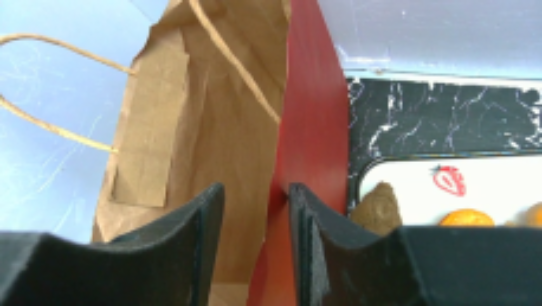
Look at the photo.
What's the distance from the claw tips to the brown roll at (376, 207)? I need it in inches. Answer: 7.6 inches
